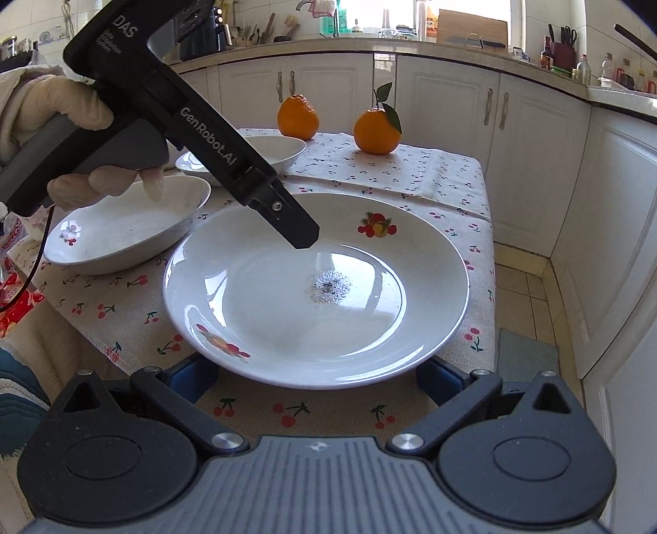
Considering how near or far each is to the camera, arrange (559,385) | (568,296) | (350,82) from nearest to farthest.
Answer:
(559,385) → (568,296) → (350,82)

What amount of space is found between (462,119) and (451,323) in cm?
107.5

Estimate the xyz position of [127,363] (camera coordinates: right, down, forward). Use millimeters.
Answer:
(-110, 47, 148)

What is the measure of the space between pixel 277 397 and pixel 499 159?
1150 mm

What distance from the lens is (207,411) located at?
0.424 feet

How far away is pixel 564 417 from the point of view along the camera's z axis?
0.050m

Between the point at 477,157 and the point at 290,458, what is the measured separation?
118.5 cm

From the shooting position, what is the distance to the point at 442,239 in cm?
19.3

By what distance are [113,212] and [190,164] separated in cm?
13.4

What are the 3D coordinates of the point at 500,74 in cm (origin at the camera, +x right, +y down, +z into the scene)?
(62.1, -70.7, 72.3)

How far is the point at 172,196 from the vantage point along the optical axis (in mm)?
299

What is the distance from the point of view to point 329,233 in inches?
9.49

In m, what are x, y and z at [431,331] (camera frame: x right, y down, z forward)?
(0.053, 0.023, 0.136)

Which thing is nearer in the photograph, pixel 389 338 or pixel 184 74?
pixel 389 338

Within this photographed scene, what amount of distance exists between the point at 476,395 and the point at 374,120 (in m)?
0.466

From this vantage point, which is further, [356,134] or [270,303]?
[356,134]

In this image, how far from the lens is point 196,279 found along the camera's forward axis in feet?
0.582

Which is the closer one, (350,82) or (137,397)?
(137,397)

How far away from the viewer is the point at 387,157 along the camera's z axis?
460mm

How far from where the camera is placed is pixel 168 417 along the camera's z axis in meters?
0.062

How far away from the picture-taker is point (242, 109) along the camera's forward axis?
1229mm

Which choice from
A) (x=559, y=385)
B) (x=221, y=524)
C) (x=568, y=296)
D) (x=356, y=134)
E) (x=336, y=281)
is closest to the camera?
(x=221, y=524)

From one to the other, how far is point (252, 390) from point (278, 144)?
39.0 cm
